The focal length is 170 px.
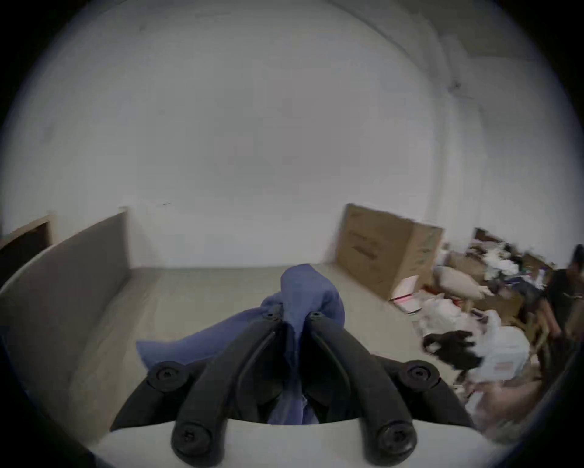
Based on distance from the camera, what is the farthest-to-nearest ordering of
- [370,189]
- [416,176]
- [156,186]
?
[416,176] → [370,189] → [156,186]

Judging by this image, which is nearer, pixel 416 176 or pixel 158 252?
pixel 158 252

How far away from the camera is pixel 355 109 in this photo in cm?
107.2

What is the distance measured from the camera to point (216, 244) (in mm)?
1012

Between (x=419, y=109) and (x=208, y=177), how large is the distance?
227.5 centimetres

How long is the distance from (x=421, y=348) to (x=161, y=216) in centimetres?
151.6

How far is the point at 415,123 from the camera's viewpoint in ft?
4.303

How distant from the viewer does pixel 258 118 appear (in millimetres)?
881

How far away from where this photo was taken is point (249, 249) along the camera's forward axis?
1.104m

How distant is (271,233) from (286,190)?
0.294 meters

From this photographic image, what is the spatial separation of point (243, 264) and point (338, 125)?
119.2 centimetres

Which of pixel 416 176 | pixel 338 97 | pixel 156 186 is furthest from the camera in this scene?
pixel 416 176

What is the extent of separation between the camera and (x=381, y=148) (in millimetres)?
1263

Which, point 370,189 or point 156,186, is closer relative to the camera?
point 156,186

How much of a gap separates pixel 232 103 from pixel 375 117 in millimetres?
1150

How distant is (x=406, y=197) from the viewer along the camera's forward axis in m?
1.538

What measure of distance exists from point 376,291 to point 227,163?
1.201 m

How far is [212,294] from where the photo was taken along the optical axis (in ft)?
2.567

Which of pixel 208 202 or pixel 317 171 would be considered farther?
pixel 317 171

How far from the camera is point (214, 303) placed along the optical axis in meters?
0.714

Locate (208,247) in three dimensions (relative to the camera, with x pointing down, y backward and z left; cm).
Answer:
(7.9, -99.6, 51.9)

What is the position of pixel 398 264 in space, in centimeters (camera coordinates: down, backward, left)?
(17.0, -86.2, -61.1)

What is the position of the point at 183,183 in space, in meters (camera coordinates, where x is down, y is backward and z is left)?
(-0.291, -0.838, 0.624)
